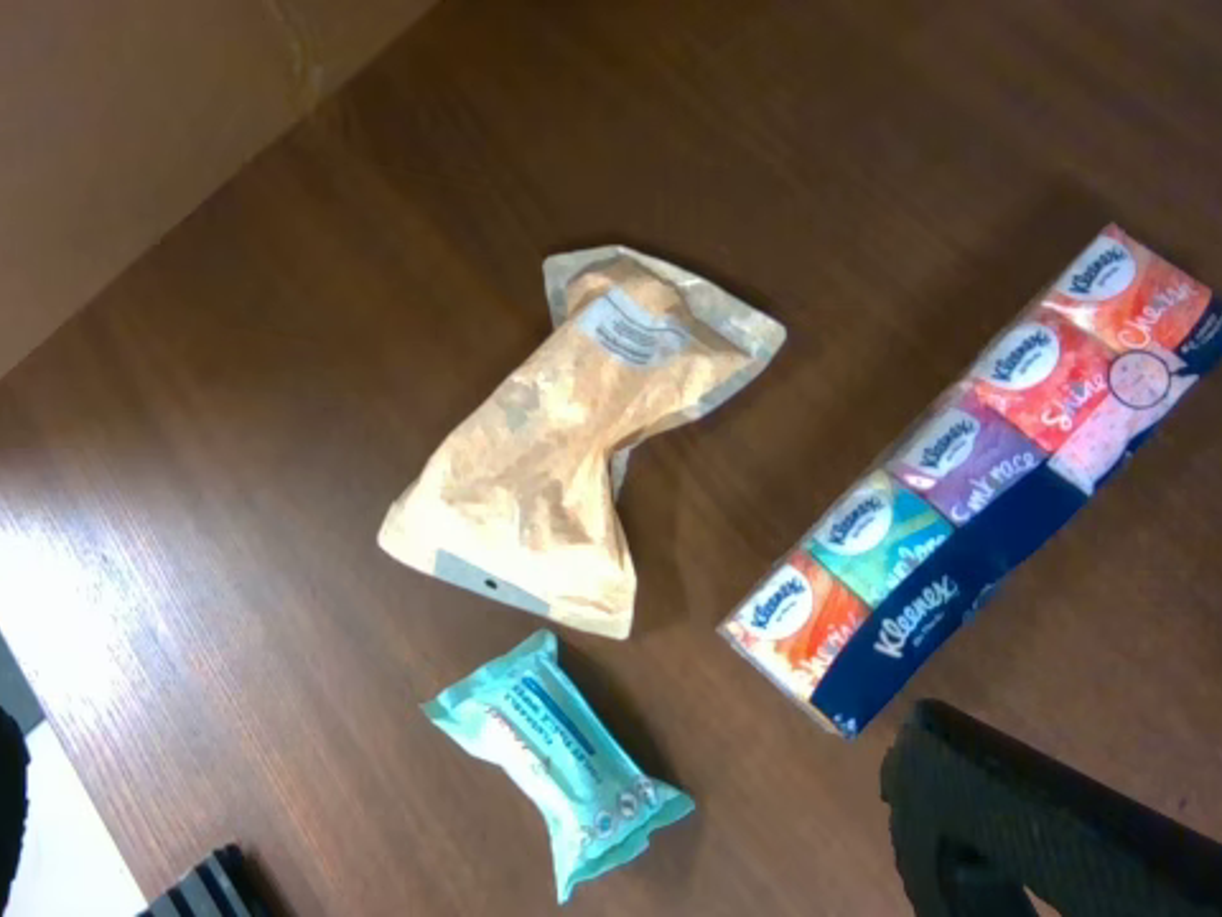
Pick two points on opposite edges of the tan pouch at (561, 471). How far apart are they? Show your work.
True size: about 21.3 cm
Endpoints: (495, 596), (671, 265)
Apparent size = sqrt((671 - 495)^2 + (596 - 265)^2) = 375 px
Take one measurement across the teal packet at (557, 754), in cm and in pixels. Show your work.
True size: about 11.3 cm
Endpoints: (492, 663), (631, 858)
Apparent size = sqrt((631 - 492)^2 + (858 - 663)^2) = 239 px
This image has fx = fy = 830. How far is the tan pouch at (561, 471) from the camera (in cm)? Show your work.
Distance = focal length * true size / apparent size = 830 * 21.3 / 375 = 47.1 cm
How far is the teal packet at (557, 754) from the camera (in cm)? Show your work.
Distance = focal length * true size / apparent size = 830 * 11.3 / 239 = 39.2 cm
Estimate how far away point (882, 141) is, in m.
0.48
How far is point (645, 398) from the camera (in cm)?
45.1
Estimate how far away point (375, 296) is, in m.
0.53
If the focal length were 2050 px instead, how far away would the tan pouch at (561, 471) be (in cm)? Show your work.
Distance = focal length * true size / apparent size = 2050 * 21.3 / 375 = 116.4 cm
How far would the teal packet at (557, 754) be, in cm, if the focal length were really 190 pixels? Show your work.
Distance = focal length * true size / apparent size = 190 * 11.3 / 239 = 9.0 cm
